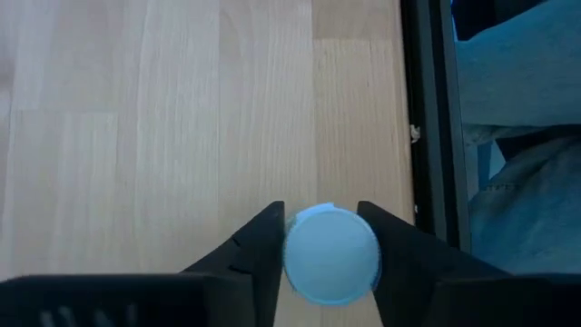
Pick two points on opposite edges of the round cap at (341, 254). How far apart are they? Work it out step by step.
Physical size ≈ 2.6 cm
Endpoints: (284, 254), (379, 254)
Size in pixels = 379 − 284 = 95 px
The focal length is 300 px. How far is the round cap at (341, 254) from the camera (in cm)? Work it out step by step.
Depth = focal length × physical size ÷ size in pixels = 300 × 2.6 ÷ 95 = 8.2 cm
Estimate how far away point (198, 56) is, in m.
0.146
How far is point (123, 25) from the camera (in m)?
0.144
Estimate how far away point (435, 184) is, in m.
0.145
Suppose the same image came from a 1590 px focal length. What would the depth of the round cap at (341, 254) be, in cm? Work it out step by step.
Depth = focal length × physical size ÷ size in pixels = 1590 × 2.6 ÷ 95 = 43.5 cm
